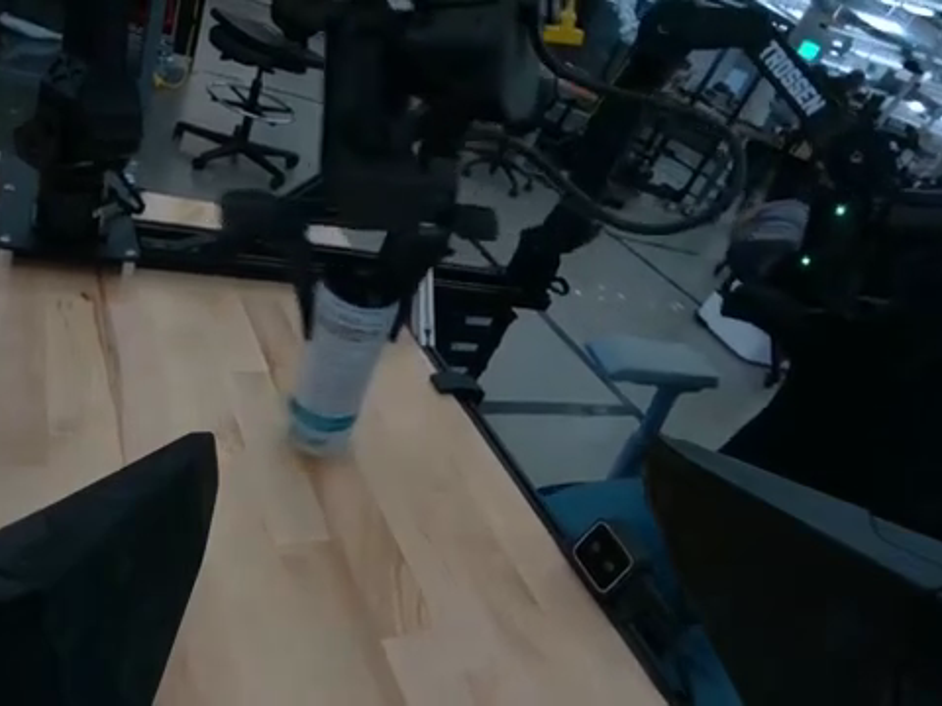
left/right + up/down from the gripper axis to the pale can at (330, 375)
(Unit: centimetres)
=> To center the pale can at (330, 375) on the tool axis, the gripper moves 5.6 centimetres to the left and 11.7 centimetres down.
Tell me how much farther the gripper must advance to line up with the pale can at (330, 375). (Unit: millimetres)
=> The axial distance from the jaws to the pale can at (330, 375) is 341 millimetres.
